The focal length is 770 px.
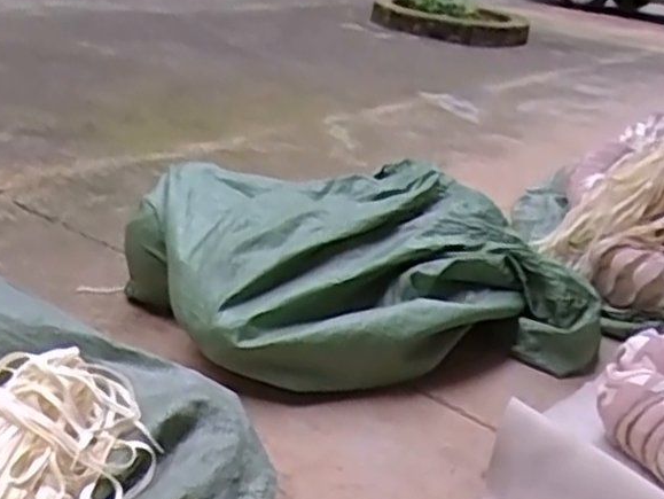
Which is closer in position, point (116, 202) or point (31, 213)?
point (31, 213)

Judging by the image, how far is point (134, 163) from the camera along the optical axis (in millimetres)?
2422

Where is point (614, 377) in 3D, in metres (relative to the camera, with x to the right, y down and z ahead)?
(0.460, 0.209, 1.235)

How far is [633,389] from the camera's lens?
118.3cm

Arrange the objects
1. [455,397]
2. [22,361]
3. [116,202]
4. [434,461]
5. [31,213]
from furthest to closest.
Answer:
[116,202], [31,213], [455,397], [434,461], [22,361]

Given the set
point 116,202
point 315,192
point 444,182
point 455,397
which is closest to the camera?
point 455,397

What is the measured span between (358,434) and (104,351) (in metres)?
0.464

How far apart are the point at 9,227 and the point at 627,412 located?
1397 millimetres

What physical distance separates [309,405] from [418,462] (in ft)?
0.655

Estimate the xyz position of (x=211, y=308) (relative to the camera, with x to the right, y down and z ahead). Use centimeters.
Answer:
(-19.0, 9.3, 123.4)

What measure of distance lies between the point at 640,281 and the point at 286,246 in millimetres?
816

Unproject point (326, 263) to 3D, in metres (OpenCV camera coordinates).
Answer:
(-0.010, 0.024, 1.340)

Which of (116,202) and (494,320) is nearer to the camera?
(494,320)

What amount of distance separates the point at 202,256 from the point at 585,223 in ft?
2.980

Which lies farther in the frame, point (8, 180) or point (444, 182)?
point (8, 180)

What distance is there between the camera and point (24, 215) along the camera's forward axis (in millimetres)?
1897

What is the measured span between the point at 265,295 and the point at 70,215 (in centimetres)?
85.6

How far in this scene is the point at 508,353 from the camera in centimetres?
143.0

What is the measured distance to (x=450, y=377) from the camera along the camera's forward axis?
52.52 inches

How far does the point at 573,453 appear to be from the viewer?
102.4 cm

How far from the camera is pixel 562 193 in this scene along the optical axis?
243.1cm

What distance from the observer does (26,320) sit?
82.6cm

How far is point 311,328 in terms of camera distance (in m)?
1.232
